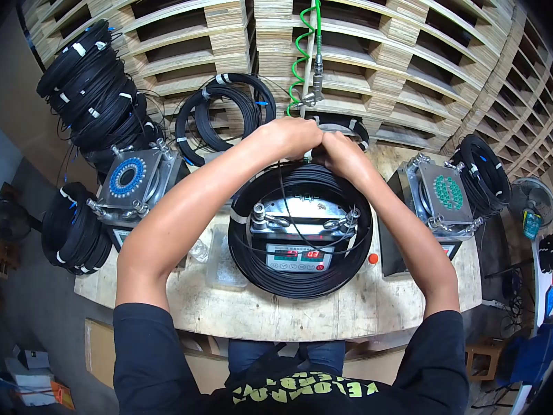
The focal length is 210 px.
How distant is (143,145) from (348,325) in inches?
37.02

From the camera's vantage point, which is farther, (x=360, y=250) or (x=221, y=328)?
(x=221, y=328)

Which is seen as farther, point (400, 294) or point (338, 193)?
point (400, 294)

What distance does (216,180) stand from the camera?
0.243m

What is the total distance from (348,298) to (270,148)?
20.41 inches

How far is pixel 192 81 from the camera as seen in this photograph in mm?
722

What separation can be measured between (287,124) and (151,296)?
0.289 m

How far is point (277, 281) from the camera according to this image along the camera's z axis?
472 millimetres

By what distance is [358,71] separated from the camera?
2.432ft

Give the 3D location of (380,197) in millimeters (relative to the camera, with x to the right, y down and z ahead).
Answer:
(161, -15, 300)

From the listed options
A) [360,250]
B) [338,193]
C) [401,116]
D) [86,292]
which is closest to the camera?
[338,193]

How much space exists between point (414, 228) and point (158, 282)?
37.5 centimetres

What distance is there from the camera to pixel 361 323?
0.539m

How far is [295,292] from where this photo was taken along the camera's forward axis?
18.74 inches

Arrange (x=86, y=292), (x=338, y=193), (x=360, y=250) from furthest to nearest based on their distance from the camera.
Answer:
(x=86, y=292)
(x=360, y=250)
(x=338, y=193)

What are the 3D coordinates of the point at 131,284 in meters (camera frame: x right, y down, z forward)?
(-0.161, 0.085, 0.183)

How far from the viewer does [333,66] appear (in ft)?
2.445

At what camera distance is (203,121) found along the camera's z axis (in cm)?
76.9

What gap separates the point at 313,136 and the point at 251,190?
0.507ft

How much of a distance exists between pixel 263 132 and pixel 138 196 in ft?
1.118

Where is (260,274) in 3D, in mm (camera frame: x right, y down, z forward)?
(-37, 150, 462)

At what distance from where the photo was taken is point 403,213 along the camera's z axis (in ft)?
0.972

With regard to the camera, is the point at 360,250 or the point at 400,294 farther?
the point at 400,294
